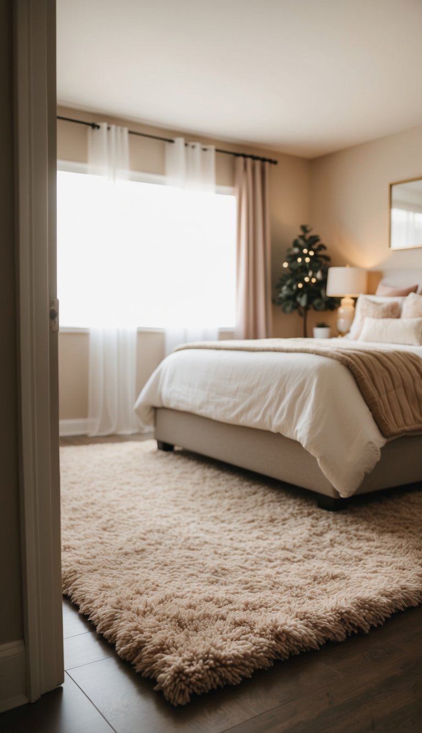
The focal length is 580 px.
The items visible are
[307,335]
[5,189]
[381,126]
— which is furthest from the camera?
[307,335]

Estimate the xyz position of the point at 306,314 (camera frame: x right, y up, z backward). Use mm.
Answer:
(1027, 559, -6207)

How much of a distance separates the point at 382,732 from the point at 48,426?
0.99m

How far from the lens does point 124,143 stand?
4.91m

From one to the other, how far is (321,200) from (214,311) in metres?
1.83

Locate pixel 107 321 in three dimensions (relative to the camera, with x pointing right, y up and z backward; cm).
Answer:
(-87, 38, -489)

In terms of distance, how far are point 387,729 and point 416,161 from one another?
16.0 feet

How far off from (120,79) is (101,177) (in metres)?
0.86

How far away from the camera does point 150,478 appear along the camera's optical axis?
130 inches

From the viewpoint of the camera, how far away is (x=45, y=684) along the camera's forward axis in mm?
1369

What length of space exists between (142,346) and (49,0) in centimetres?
394

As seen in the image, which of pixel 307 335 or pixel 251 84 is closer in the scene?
pixel 251 84

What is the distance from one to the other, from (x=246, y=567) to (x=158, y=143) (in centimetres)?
422

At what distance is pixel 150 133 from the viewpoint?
16.9ft

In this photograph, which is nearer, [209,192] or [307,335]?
[209,192]

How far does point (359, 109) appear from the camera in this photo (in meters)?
4.75

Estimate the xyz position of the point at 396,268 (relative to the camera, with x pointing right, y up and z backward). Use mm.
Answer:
(1709, 898, -5324)

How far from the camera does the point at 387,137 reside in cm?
539

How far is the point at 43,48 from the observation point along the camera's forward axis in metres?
1.32

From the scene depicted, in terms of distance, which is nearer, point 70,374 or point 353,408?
point 353,408

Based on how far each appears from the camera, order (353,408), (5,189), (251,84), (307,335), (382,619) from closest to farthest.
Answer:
(5,189) < (382,619) < (353,408) < (251,84) < (307,335)

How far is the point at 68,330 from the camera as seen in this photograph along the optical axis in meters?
4.80

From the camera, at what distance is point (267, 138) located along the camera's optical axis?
5.51 m
